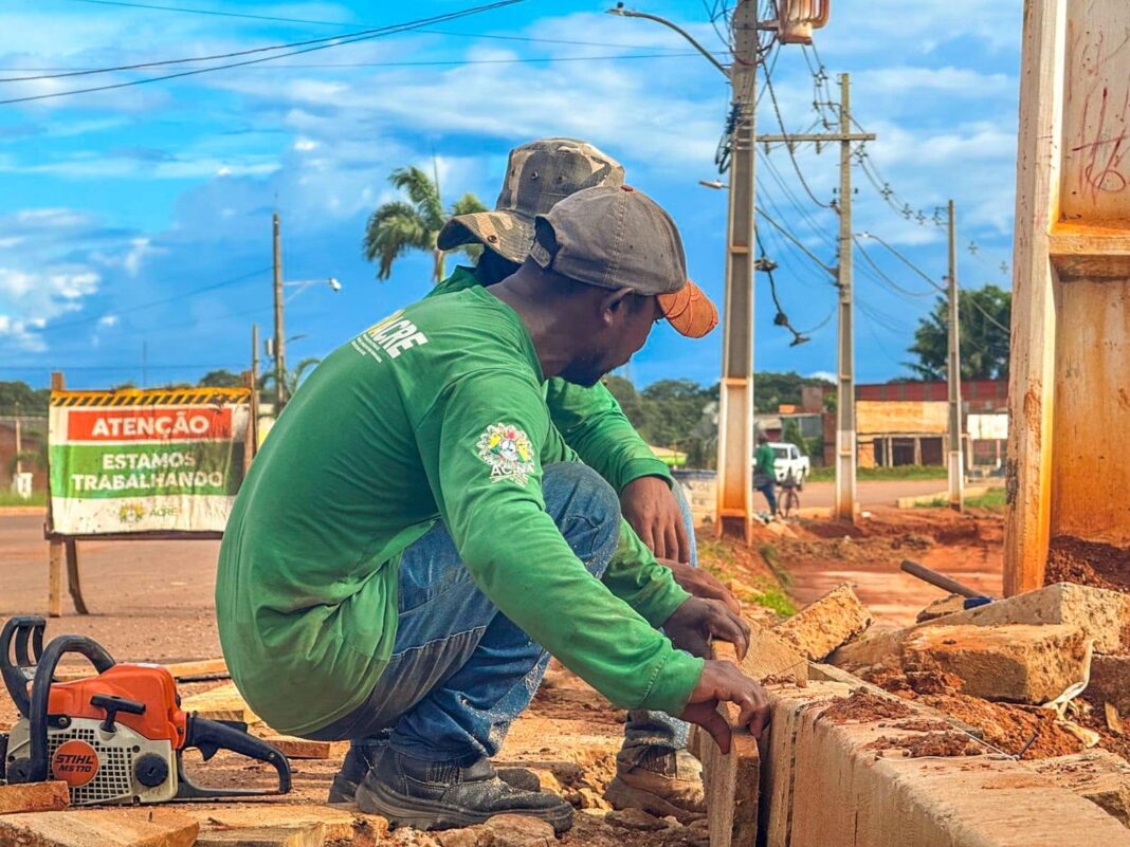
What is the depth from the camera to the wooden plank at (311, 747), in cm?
474.6
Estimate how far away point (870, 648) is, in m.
5.25
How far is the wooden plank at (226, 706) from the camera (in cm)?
532.8
